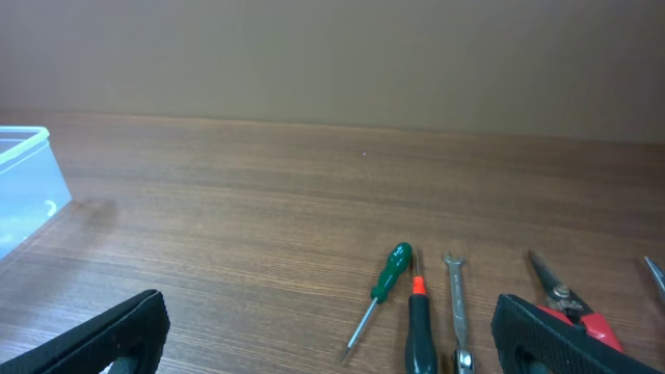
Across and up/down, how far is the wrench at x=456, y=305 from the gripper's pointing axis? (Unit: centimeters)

In the tool frame, pointing the fingers straight at the wrench at x=456, y=305 calls for a shift of 11.0 cm to the right and 14.5 cm down.

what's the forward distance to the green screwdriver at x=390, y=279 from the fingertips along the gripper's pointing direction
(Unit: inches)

6.9 in from the fingertips.

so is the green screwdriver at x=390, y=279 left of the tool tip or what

No.

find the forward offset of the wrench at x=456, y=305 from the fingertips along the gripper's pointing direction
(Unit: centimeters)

15.1 cm forward.

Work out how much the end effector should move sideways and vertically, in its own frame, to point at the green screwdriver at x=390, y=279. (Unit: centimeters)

The in-plane displacement from the gripper axis to the green screwdriver at x=390, y=279 amounts to 5.5 cm to the right and 13.6 cm down.

